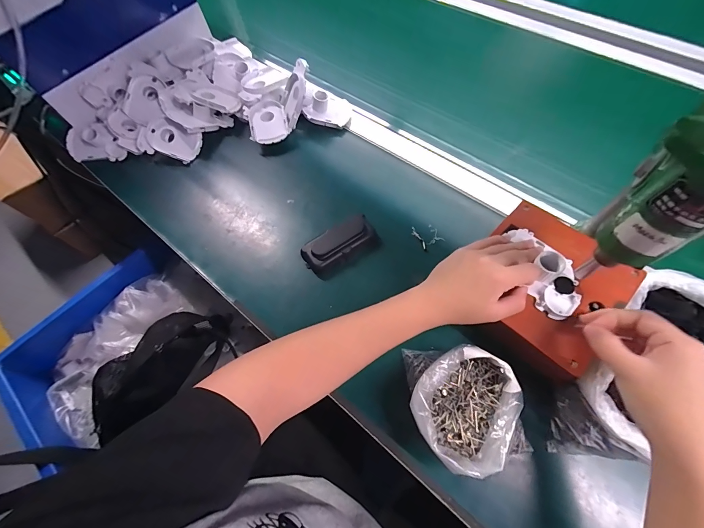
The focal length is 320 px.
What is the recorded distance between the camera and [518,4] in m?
0.739

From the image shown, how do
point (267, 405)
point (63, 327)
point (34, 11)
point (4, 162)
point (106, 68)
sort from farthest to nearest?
point (4, 162), point (63, 327), point (106, 68), point (34, 11), point (267, 405)

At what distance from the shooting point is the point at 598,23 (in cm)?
70.5

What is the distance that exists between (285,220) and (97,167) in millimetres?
356

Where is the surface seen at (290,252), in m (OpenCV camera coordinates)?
(-0.090, -0.016, 0.470)

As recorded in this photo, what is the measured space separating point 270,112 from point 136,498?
537mm

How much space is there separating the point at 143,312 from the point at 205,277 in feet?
0.908

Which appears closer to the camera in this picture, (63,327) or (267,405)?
(267,405)

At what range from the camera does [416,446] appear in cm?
35.7

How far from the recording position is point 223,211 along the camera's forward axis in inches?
19.46

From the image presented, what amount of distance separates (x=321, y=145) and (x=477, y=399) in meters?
0.453

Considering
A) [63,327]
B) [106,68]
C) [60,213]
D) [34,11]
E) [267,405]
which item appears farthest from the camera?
[60,213]

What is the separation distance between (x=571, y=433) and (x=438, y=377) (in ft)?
0.488

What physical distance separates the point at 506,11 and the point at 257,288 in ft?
2.823

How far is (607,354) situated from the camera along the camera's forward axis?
25.9 centimetres

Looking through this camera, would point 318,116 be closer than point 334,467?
No

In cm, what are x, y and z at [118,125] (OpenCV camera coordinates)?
(-39.6, -23.6, 54.3)

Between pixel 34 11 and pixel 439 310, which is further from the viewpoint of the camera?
pixel 34 11

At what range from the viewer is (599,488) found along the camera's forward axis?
323 mm

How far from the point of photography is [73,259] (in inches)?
49.62

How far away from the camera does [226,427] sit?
0.256 meters

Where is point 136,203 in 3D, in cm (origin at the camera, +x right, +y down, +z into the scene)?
(-34.3, -9.6, 50.8)

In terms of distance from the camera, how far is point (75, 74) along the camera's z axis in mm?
509
